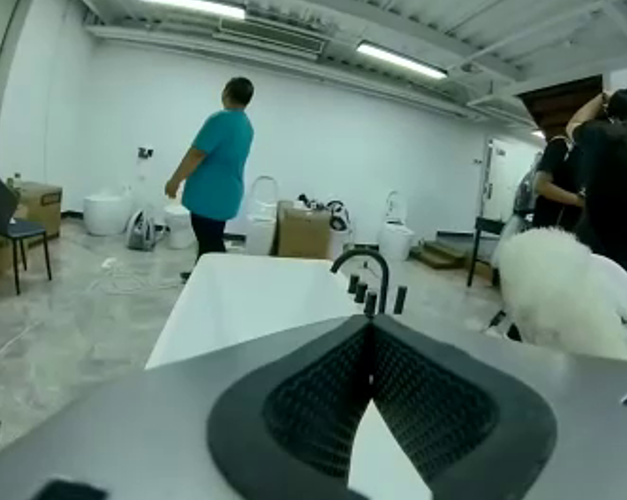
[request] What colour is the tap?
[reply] The tap is black.
[request] Which one's further back, the surface at (442, 194) or the surface at (548, 114)?
[reply] The surface at (442, 194).
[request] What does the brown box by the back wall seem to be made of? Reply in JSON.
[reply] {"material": "cardboard"}
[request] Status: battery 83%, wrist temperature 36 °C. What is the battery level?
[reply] The battery level is 83%.
[request] What is the distance between the camera and the teal shirt at (216, 169)? Give it in m.
[reply] 1.84 m.
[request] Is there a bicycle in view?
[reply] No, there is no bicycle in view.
